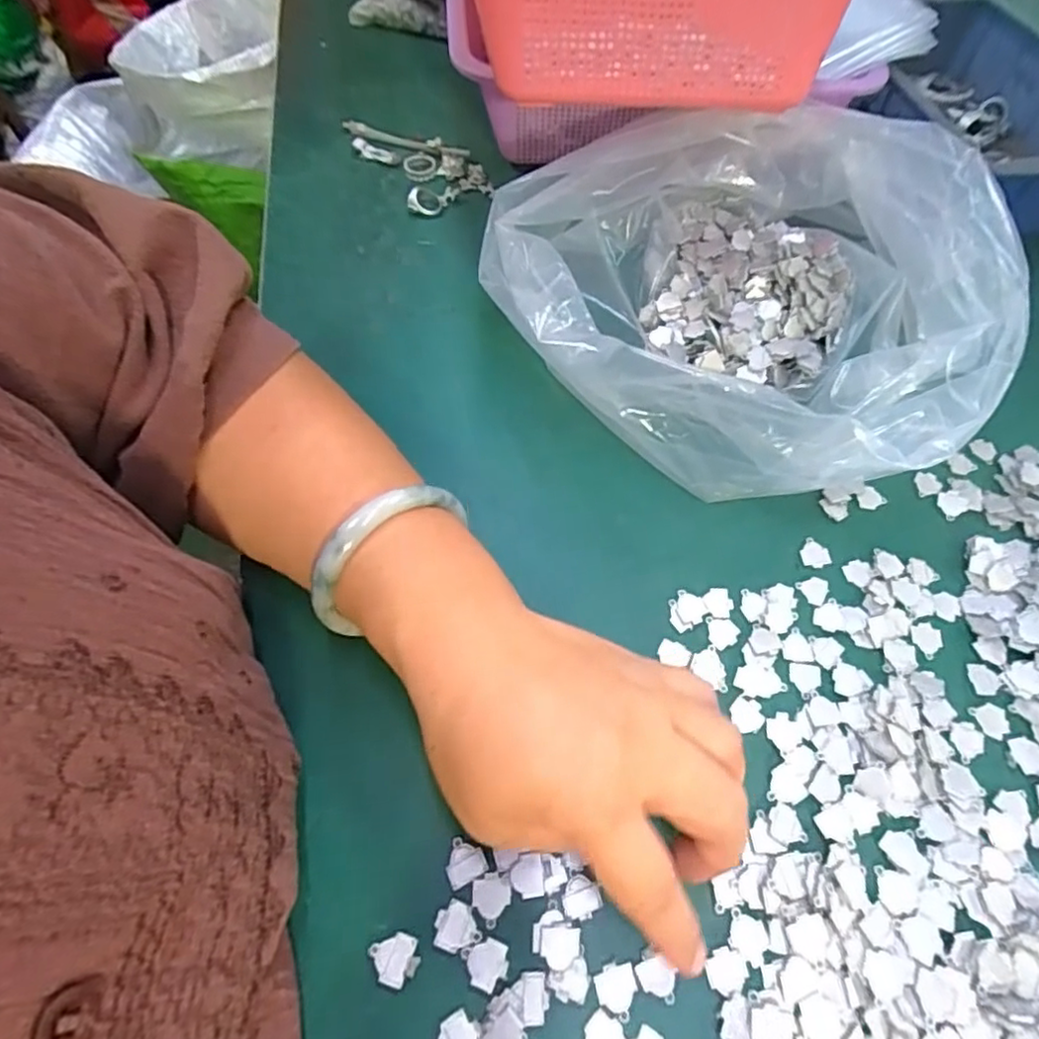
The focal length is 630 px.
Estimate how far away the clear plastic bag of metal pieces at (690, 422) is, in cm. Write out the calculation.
Endpoints: (478, 281), (1029, 281)
True span ≈ 30.5 cm
Apparent span = 1029 - 478 = 551 px
Distance from the camera = focal length · true span / apparent span = 630 · 30.5 / 551 = 34.9 cm
